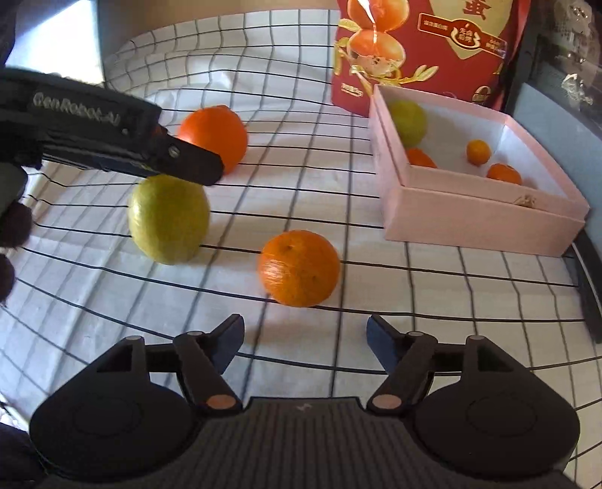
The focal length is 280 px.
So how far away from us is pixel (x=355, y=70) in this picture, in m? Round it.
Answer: 0.33 meters
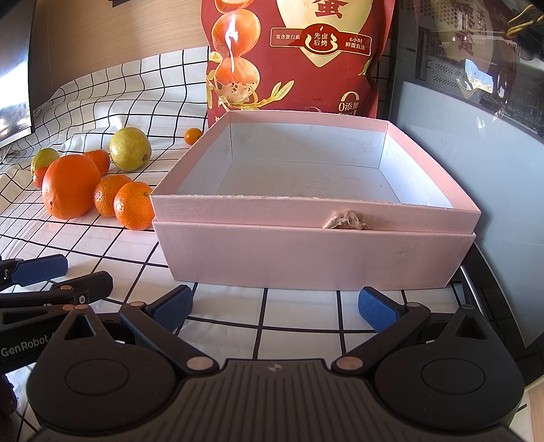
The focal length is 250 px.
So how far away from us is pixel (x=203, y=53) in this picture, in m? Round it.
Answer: 0.34 meters
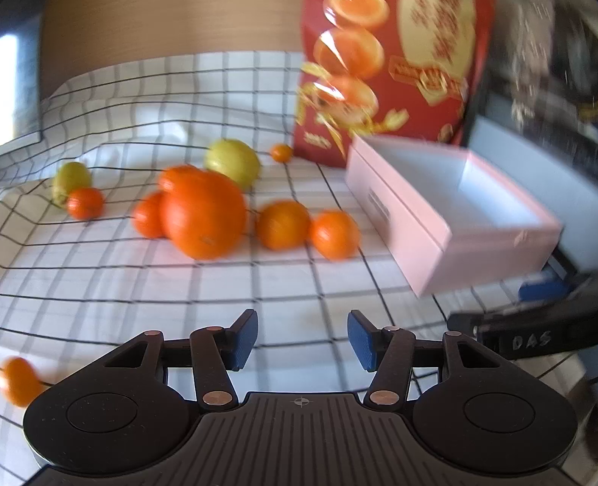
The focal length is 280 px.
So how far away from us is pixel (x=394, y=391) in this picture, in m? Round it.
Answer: 0.06 meters
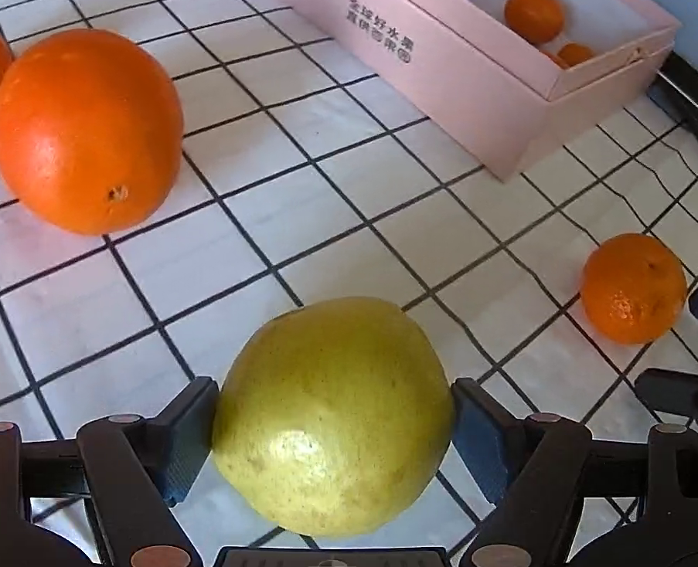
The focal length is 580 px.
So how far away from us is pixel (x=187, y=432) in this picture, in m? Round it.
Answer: 0.11 meters
